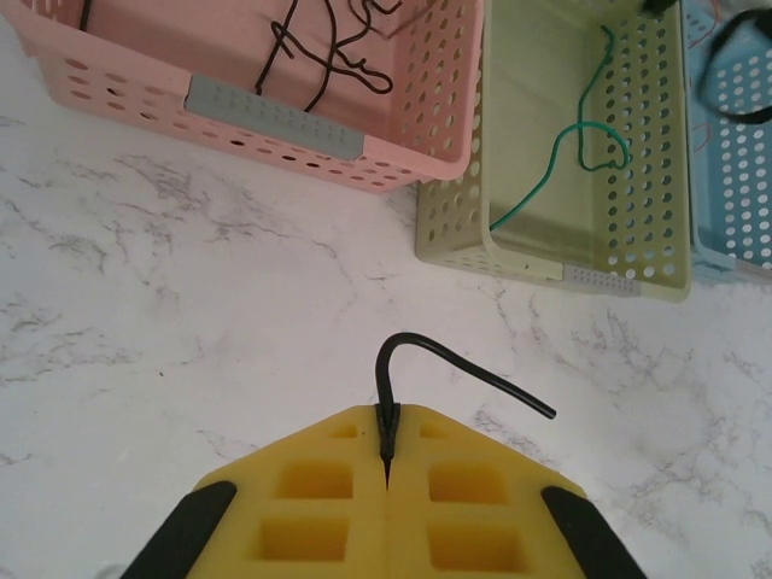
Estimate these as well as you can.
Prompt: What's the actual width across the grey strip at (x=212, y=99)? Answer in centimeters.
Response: 1.5 cm

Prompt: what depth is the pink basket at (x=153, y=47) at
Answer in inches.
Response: 10.1 in

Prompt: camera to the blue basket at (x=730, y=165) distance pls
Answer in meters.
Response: 0.529 m

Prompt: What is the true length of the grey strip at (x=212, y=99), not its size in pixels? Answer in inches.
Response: 3.1 in

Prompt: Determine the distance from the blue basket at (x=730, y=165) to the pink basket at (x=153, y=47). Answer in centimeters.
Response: 58.8 cm

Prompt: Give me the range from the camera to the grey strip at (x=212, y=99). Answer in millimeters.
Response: 192 mm

